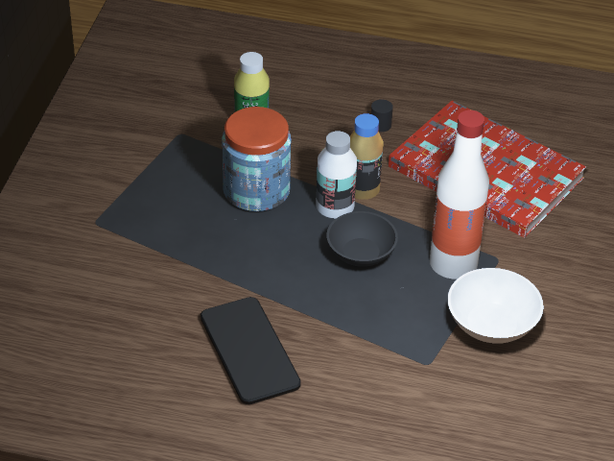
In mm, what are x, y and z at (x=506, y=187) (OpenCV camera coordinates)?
(255, -55, 2010)

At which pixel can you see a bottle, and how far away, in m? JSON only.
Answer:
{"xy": [250, 83], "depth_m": 2.048}

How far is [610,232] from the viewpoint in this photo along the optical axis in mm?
1984

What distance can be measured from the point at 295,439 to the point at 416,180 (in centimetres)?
45.4

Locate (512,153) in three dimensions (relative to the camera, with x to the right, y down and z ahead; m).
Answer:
(0.270, -0.101, 2.059)

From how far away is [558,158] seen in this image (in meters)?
2.052

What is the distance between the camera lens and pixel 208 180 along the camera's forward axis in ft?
6.686

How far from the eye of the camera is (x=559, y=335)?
6.091 feet

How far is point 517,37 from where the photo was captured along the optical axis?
10.854 ft

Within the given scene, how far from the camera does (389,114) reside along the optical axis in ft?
6.881

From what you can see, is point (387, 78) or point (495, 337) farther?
point (387, 78)

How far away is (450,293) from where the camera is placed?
1850 mm

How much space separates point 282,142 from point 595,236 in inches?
16.26

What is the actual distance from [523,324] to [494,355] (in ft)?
0.185

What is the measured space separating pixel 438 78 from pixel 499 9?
1231mm

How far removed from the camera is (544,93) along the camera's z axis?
2181mm

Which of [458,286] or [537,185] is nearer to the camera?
[458,286]

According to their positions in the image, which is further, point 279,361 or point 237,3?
point 237,3
